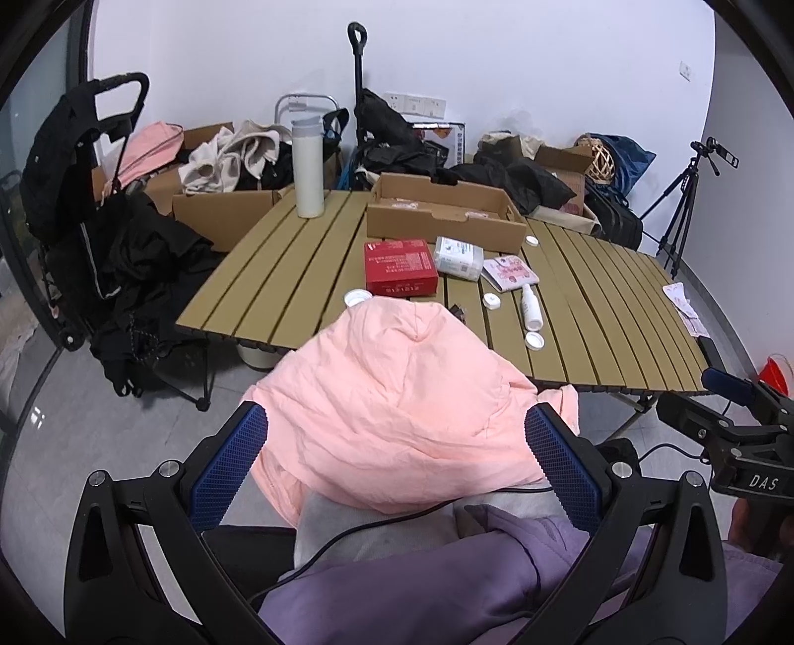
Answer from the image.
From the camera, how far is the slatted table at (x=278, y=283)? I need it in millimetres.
463 mm, roughly.
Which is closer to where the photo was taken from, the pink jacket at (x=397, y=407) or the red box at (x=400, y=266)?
The pink jacket, it seems.
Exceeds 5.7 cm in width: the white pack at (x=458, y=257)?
Yes.
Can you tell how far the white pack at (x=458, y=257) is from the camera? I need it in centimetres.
Somewhere near 47.2 cm.
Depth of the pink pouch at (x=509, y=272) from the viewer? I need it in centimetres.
Somewhere near 50.4 cm.
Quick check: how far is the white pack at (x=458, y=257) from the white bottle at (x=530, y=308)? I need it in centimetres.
That's roughly 13.8 cm.
